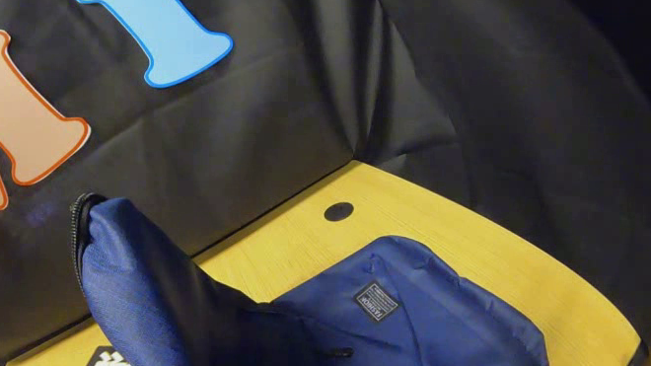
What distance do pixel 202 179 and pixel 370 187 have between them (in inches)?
11.75

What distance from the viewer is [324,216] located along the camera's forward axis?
1.794 ft

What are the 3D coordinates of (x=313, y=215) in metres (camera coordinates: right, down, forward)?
(-0.021, 0.064, 0.556)

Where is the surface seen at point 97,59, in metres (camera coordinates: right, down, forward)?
(-0.311, -0.239, 0.358)

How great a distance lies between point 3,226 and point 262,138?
46.4 centimetres

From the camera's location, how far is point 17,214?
306 millimetres

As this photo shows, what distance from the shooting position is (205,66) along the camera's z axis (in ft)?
1.476

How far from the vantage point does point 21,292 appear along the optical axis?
325mm

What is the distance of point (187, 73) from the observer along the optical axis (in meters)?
0.436

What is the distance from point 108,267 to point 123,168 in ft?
1.279

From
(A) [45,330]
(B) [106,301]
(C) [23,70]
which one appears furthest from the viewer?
(A) [45,330]

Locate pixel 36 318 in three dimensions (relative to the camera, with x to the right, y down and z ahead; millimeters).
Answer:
(-531, 277, 352)

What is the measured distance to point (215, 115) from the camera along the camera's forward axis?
1.543 ft

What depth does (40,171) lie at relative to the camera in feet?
1.064

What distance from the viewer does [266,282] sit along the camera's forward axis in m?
0.444

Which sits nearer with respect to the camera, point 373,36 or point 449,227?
point 449,227

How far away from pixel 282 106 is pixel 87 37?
0.346 metres

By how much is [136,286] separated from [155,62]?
17.68 inches

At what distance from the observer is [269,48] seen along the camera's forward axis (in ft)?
1.648

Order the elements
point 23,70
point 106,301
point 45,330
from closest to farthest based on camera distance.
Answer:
1. point 106,301
2. point 23,70
3. point 45,330

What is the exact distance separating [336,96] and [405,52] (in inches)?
9.14

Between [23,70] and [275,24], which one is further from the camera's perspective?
[275,24]

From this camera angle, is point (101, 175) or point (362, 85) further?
point (362, 85)
